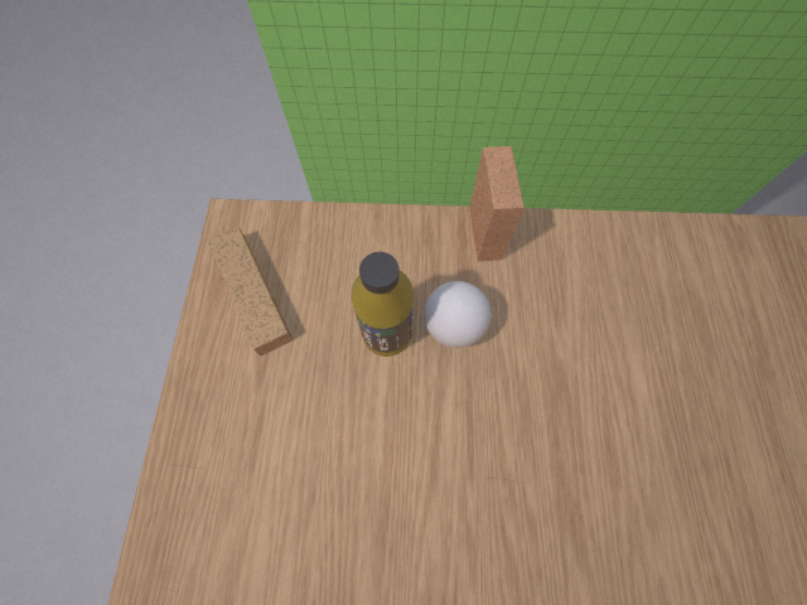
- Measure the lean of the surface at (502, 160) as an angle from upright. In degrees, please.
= 90
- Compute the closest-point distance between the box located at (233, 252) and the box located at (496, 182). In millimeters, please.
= 222
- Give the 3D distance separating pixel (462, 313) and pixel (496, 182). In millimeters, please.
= 129
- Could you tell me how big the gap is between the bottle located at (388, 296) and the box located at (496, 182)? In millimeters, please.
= 106
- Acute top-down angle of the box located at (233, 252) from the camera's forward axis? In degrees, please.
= 28
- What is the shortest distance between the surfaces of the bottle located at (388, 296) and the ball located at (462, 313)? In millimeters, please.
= 12
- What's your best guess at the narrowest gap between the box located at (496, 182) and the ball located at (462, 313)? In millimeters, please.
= 50
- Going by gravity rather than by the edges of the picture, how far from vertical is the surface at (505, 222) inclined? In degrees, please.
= 0
